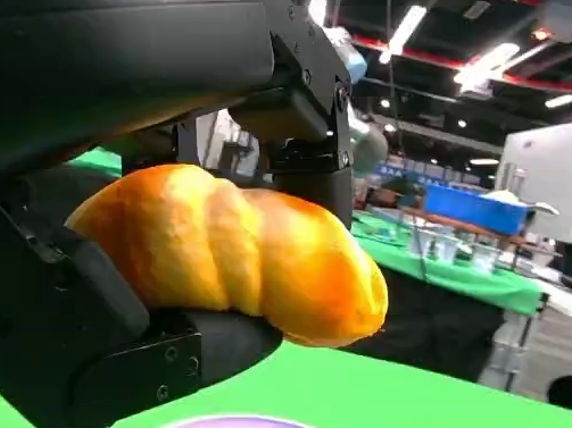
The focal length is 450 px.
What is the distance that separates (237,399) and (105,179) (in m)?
0.725

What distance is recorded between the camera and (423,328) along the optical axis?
97.8 cm

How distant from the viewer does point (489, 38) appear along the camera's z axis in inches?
202.41

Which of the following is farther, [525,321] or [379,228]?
[379,228]

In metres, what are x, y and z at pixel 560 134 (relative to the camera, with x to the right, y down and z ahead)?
(0.799, -0.233, 1.299)

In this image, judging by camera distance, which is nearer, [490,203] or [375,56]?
[490,203]

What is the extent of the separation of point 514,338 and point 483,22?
15.957ft

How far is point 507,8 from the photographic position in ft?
14.510

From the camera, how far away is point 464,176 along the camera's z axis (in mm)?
6045

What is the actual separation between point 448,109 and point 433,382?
19.953 feet

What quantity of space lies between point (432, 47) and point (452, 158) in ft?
4.925

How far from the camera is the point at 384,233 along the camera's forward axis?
1.201 meters

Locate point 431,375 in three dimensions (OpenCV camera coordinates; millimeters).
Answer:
(178, 198, 550)

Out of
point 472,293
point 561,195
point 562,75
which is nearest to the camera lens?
point 472,293

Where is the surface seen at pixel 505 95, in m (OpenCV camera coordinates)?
(2.900, -1.571, 5.888)

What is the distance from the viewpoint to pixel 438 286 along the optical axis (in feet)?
3.180

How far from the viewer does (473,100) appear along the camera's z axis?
596.5 cm

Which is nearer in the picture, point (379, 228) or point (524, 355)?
point (524, 355)

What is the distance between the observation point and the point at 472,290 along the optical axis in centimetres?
94.2

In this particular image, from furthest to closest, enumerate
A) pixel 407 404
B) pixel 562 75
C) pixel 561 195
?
pixel 562 75 > pixel 561 195 > pixel 407 404

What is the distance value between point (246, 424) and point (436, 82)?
6462 millimetres

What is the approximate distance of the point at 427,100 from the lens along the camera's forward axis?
6.068 meters

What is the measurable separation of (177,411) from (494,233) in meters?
0.884
